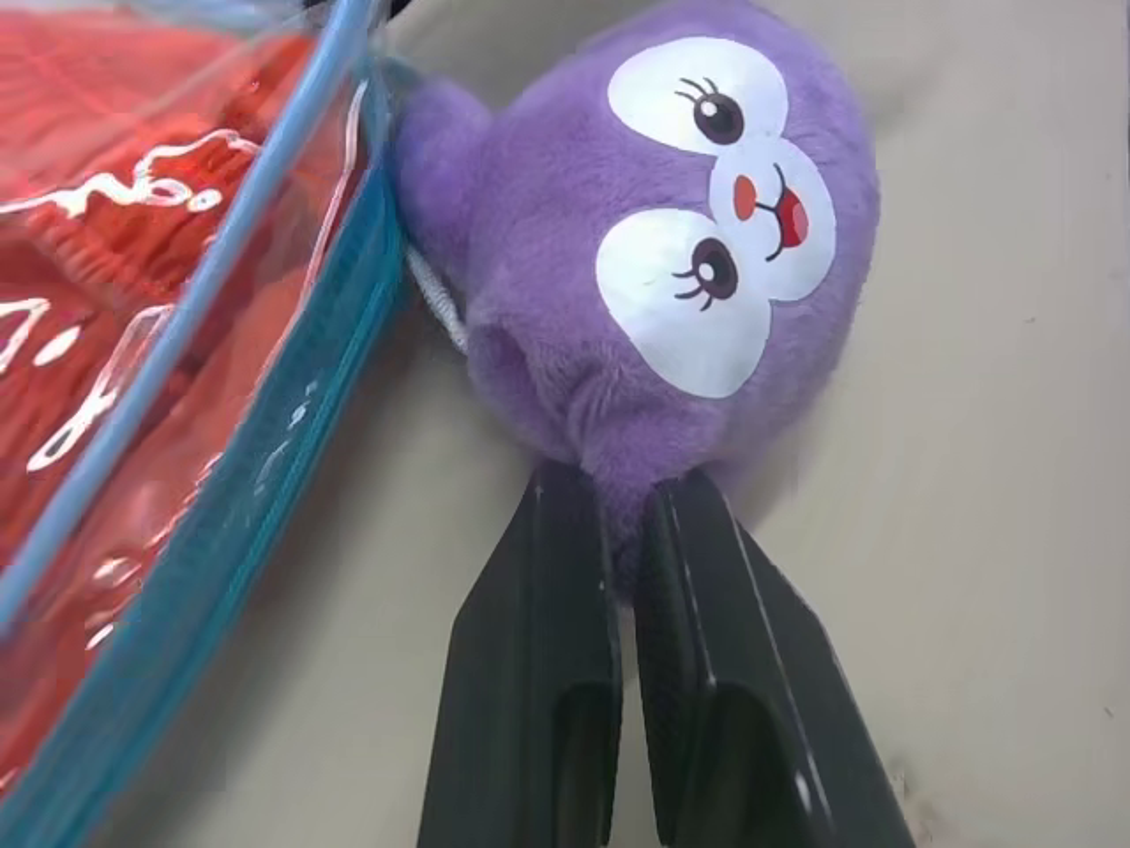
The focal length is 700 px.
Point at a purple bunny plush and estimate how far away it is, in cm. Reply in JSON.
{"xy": [648, 237], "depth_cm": 9.8}
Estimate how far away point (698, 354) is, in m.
0.095
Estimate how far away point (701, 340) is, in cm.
9.6
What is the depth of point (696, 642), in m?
0.063
